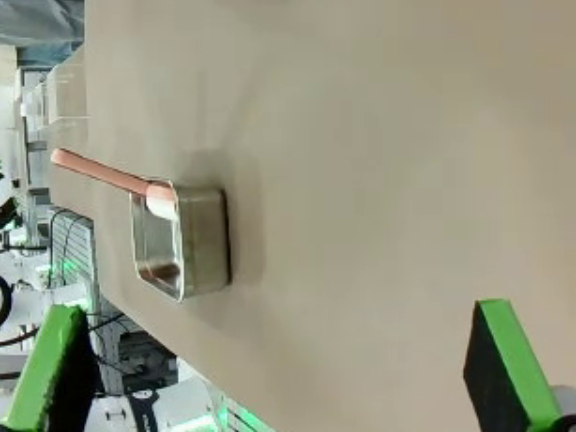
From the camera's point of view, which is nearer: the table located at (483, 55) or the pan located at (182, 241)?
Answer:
The table
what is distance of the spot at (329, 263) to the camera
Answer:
53.1 cm
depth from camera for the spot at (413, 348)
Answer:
44.5 cm
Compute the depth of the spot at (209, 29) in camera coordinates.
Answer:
70.3 cm
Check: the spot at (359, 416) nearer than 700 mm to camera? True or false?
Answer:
True
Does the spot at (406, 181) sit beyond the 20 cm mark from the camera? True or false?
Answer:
True
